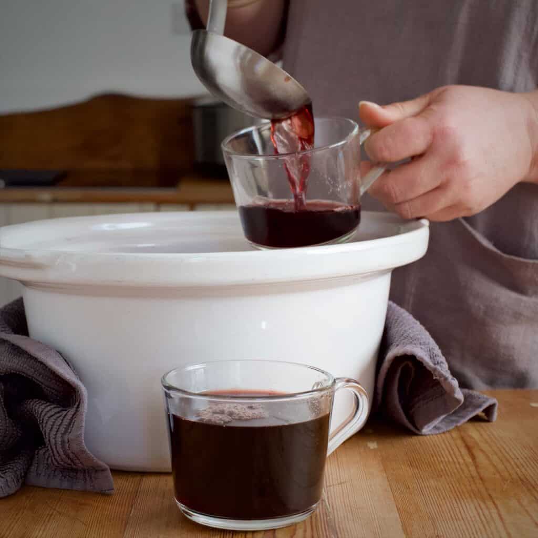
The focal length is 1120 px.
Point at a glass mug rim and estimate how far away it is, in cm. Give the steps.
Location: (248, 397)
Endpoints: (161, 380), (335, 383)
Span in the image = sqrt((335 - 161)^2 + (383 - 380)^2) = 174 px
True span ≈ 9.1 cm
Distance from the camera = focal length * true span / span in the image = 1120 * 9.1 / 174 = 58.6 cm
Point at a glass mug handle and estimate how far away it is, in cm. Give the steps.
Location: (354, 416)
Endpoints: (328, 455), (358, 382)
Span in the image = sqrt((358 - 328)^2 + (455 - 382)^2) = 79 px
True span ≈ 4.6 cm
Distance from the camera = focal length * true span / span in the image = 1120 * 4.6 / 79 = 65.2 cm
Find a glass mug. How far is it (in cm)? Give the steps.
Location: (253, 439)
Endpoints: (173, 476), (364, 390)
Span in the image = sqrt((364 - 173)^2 + (476 - 390)^2) = 209 px
True span ≈ 10.9 cm
Distance from the camera = focal length * true span / span in the image = 1120 * 10.9 / 209 = 58.4 cm
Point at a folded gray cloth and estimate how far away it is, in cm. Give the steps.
Location: (421, 380)
Endpoints: (384, 326), (456, 425)
Span in the image = sqrt((456 - 384)^2 + (425 - 326)^2) = 122 px
True span ≈ 7.8 cm
Distance from the camera = focal length * true span / span in the image = 1120 * 7.8 / 122 = 71.6 cm
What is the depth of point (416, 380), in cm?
72.0
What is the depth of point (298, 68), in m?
0.975
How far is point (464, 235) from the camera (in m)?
0.874
